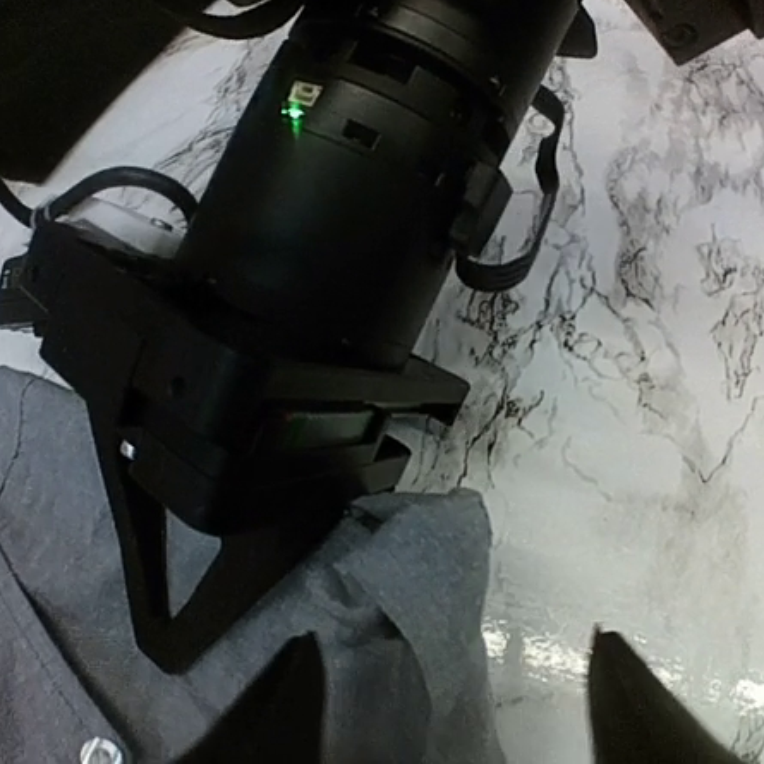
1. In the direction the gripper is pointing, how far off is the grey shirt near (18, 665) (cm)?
2 cm
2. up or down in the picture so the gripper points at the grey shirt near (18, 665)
down
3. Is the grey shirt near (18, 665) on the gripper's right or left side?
left
